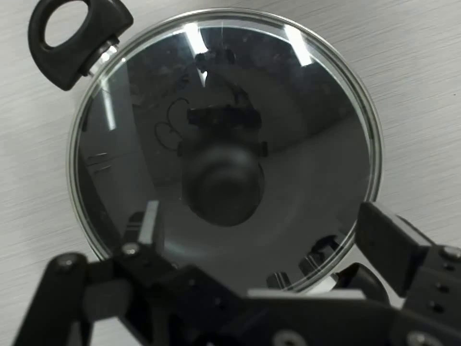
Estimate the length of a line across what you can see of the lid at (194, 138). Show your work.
True span ≈ 24.1 cm
Opposite edges: (79, 110), (378, 183)
Span in the image = √((378 - 79)² + (183 - 110)²) = 308 px
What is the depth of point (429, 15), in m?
0.364
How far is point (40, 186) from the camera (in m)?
0.403
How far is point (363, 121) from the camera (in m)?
0.266
